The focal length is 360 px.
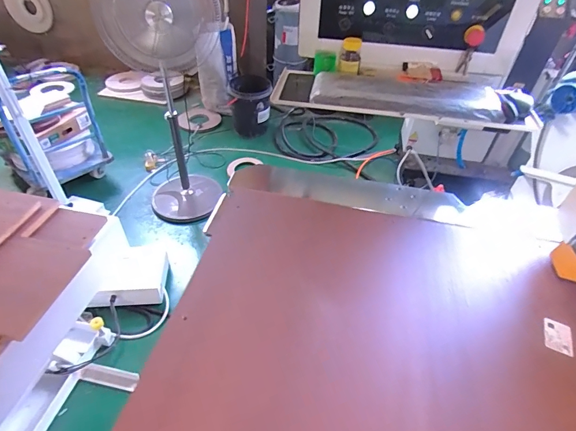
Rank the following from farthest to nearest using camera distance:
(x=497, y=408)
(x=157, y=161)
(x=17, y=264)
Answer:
(x=157, y=161), (x=17, y=264), (x=497, y=408)

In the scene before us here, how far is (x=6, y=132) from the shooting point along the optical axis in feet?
7.540

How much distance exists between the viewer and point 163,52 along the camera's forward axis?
1.639 metres

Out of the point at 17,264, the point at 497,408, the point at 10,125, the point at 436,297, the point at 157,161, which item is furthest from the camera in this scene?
the point at 157,161

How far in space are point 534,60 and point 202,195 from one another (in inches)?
85.38

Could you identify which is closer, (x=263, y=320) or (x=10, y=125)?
(x=263, y=320)

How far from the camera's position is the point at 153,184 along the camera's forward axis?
2.624m

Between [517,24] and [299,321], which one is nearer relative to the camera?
[299,321]

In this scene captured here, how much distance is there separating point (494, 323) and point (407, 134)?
2189 mm

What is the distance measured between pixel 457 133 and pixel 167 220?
2.032 m

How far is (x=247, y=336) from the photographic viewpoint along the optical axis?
61.0cm

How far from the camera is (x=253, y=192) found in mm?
870

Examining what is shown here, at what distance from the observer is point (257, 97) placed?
9.243 feet

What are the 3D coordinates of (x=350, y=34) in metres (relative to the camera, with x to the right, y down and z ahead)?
(0.180, -0.528, 1.036)

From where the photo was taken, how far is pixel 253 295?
26.29 inches

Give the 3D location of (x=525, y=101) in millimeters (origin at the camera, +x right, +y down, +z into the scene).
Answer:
(626, -302, 940)

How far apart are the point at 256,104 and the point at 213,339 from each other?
8.190 feet

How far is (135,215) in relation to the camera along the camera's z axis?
7.811 feet

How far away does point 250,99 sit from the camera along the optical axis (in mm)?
2826

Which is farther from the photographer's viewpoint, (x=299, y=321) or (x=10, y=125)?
(x=10, y=125)

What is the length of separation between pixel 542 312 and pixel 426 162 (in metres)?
2.081

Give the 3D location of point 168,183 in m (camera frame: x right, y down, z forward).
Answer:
(-0.852, -0.228, 2.535)

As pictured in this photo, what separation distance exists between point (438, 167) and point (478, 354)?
7.077ft
